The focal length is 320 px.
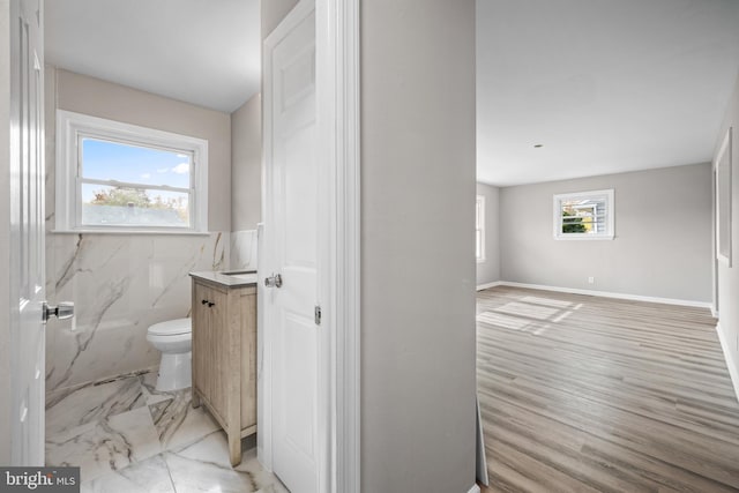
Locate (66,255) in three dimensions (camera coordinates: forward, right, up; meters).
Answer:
(2.44, -2.32, -0.07)

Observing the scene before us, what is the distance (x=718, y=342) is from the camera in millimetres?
3570

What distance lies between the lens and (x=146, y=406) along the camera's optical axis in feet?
7.18

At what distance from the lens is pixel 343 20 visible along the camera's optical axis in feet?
3.02

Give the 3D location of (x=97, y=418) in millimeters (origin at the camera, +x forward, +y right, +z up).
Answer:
(2033, -1740, -1101)

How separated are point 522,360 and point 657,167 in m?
5.25

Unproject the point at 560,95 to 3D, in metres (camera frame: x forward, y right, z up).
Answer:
(3.03, 1.82, 1.44)

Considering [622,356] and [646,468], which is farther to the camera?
[622,356]

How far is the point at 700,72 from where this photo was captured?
258 centimetres

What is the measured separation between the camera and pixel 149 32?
80.7 inches

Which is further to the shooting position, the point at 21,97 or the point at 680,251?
the point at 680,251

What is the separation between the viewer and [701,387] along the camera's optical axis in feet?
8.19

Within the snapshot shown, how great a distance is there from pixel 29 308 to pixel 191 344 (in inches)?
72.9

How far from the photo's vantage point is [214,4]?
1.82 m

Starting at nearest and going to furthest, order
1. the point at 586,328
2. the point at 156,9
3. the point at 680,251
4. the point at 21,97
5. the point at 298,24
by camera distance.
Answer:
the point at 21,97
the point at 298,24
the point at 156,9
the point at 586,328
the point at 680,251

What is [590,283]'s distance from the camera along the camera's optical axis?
21.6 ft

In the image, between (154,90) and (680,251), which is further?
(680,251)

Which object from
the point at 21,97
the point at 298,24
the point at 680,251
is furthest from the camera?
the point at 680,251

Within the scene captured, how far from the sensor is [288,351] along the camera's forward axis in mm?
1469

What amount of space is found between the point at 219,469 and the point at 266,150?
5.35ft

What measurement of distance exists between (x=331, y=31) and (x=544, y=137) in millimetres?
4180

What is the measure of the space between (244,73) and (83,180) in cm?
157

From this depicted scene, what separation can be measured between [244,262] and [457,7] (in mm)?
2607
